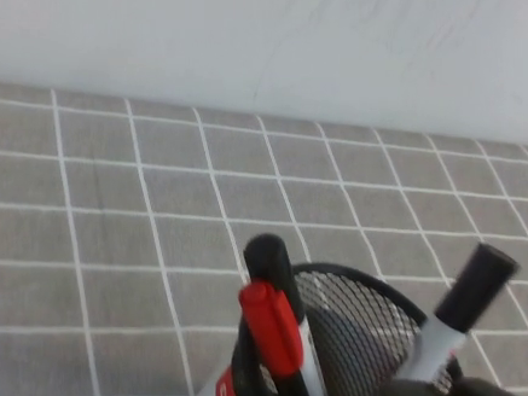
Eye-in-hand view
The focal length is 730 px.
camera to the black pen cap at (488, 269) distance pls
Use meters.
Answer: 0.265 meters
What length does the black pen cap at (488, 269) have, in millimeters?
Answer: 32 millimeters
